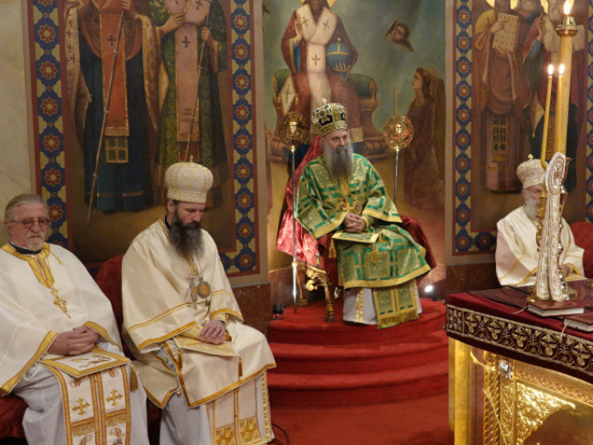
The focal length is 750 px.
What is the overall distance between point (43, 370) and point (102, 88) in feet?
8.46

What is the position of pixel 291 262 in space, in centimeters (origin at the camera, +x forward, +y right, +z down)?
(787, -4, 42)

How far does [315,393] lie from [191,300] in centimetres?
132

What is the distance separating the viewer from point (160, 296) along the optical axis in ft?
17.2

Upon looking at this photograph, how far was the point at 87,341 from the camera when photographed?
15.6 ft

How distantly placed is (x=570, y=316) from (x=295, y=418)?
11.4 ft

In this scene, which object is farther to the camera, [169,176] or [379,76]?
[379,76]

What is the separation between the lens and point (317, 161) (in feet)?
22.9

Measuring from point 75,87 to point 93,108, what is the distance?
0.21 meters

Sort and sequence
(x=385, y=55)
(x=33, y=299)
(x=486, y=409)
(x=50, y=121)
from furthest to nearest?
(x=385, y=55) → (x=50, y=121) → (x=33, y=299) → (x=486, y=409)

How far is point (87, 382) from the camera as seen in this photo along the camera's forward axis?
4484 millimetres

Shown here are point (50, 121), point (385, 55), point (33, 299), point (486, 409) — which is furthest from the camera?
point (385, 55)

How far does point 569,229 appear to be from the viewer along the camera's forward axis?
7554 millimetres

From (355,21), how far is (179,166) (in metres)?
3.29

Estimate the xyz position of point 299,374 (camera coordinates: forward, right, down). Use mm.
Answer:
(6262, 29, 1260)

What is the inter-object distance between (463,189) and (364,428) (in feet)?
10.9

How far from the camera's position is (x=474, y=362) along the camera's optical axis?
3141 mm

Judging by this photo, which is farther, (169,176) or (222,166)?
(222,166)

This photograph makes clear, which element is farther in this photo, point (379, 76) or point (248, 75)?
point (379, 76)

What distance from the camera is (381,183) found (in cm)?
703

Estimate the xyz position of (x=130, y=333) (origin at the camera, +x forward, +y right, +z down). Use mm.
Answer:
(5124, -1091, 736)

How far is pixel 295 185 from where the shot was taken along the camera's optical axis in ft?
23.6

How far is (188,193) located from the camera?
5436 mm
